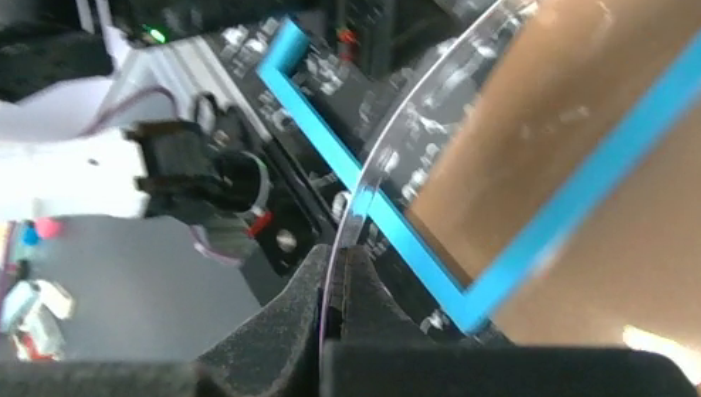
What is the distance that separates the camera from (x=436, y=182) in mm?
503

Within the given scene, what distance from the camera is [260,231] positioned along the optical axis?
2.080 ft

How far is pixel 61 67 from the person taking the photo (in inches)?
12.57

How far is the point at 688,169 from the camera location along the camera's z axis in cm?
37.9

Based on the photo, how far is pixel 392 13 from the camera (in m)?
0.34

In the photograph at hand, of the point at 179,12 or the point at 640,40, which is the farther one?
the point at 640,40

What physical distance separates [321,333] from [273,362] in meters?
0.01

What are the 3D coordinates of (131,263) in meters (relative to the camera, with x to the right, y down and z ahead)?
(-0.279, 0.082, 0.794)

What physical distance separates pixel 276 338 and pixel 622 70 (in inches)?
15.36

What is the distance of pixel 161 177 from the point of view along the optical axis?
51.7 cm

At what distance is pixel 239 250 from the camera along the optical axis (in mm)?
659

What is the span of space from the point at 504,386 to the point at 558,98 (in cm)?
43.7

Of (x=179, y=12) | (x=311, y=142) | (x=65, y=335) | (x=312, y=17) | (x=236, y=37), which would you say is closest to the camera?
(x=179, y=12)

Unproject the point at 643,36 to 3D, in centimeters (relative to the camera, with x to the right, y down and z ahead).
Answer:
(19.6, -10.8, 40.0)

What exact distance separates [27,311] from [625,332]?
0.86 m

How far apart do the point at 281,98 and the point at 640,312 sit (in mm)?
366

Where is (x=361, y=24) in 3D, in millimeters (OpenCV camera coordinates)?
(7, -102, 357)

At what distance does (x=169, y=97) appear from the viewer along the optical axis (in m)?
0.76

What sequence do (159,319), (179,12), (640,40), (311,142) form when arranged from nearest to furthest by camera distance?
(179,12) < (640,40) < (311,142) < (159,319)

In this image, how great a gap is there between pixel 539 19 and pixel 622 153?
126 millimetres

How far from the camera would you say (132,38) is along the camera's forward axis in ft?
1.09

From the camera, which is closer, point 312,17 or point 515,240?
point 312,17

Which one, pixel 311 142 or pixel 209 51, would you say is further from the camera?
pixel 209 51
